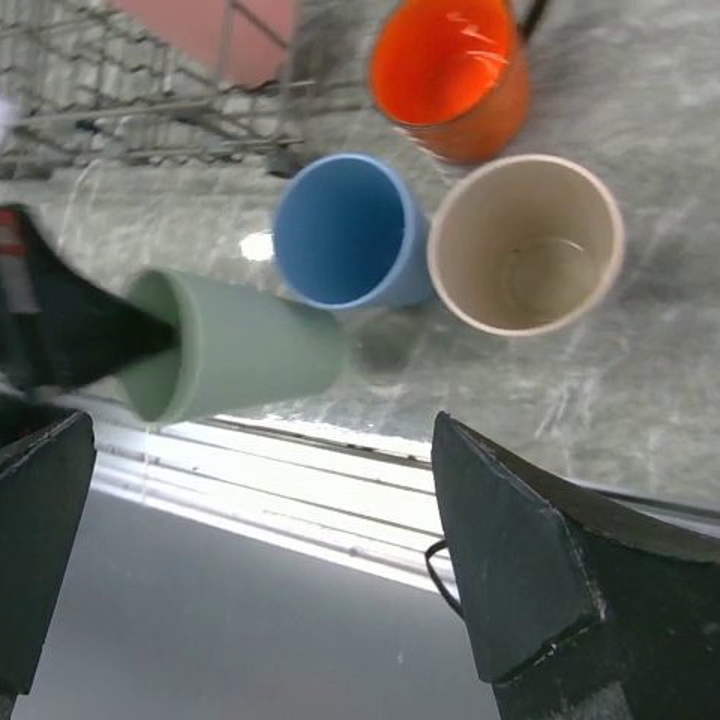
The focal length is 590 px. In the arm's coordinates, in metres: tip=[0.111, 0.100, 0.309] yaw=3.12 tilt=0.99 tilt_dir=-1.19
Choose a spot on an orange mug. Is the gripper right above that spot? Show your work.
Orange mug: pixel (446, 68)
Going straight down, the gripper lands at: (500, 385)
Error right in the image ≈ -0.033 m
Error up in the image ≈ 0.224 m
Image right, in the arm's axes = (cos(yaw), sin(yaw)) = (cos(3.12), sin(3.12)) = (-1.000, 0.022)
Image up, in the arm's axes = (-sin(yaw), cos(yaw)) = (-0.022, -1.000)
Move = error right × image right + error up × image up = -0.033 × (-1.000, 0.022) + 0.224 × (-0.022, -1.000) = (0.028, -0.225) m
Goal = tip + move = (0.111, 0.100) + (0.028, -0.225) = (0.139, -0.125) m
Length of the move = √(0.028² + (-0.225)²) = 0.227 m
Lined up (within 0.02 m)? 0.227 ≥ 0.02, so no
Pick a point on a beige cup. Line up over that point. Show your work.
Beige cup: pixel (527, 239)
Going straight down, the gripper lands at: (500, 385)
Error right in the image ≈ 0.020 m
Error up in the image ≈ 0.096 m
Image right, in the arm's axes = (cos(yaw), sin(yaw)) = (cos(3.12), sin(3.12)) = (-1.000, 0.022)
Image up, in the arm's axes = (-sin(yaw), cos(yaw)) = (-0.022, -1.000)
Move = error right × image right + error up × image up = 0.020 × (-1.000, 0.022) + 0.096 × (-0.022, -1.000) = (-0.022, -0.096) m
Goal = tip + move = (0.111, 0.100) + (-0.022, -0.096) = (0.089, 0.004) m
Length of the move = √((-0.022)² + (-0.096)²) = 0.098 m
Already lined up (within 0.02 m)? 0.098 ≥ 0.02, so no
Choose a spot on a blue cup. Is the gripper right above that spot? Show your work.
Blue cup: pixel (350, 228)
Going straight down, the gripper lands at: (500, 385)
Error right in the image ≈ -0.083 m
Error up in the image ≈ 0.105 m
Image right, in the arm's axes = (cos(yaw), sin(yaw)) = (cos(3.12), sin(3.12)) = (-1.000, 0.022)
Image up, in the arm's axes = (-sin(yaw), cos(yaw)) = (-0.022, -1.000)
Move = error right × image right + error up × image up = -0.083 × (-1.000, 0.022) + 0.105 × (-0.022, -1.000) = (0.081, -0.107) m
Goal = tip + move = (0.111, 0.100) + (0.081, -0.107) = (0.192, -0.007) m
Length of the move = √(0.081² + (-0.107)²) = 0.134 m
Lined up (within 0.02 m)? 0.134 ≥ 0.02, so no
